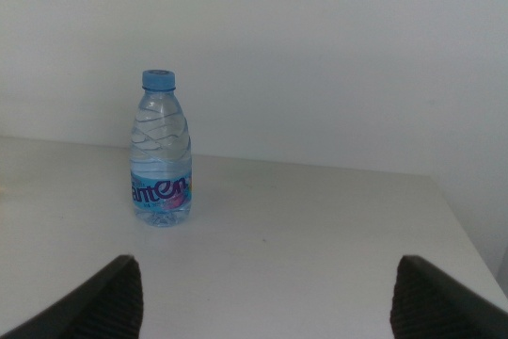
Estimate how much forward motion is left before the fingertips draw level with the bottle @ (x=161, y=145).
32 centimetres

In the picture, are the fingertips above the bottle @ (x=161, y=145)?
no

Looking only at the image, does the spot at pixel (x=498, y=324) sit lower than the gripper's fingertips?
yes

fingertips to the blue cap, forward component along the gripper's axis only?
33 centimetres

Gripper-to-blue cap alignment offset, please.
10 centimetres left; 1 centimetre up

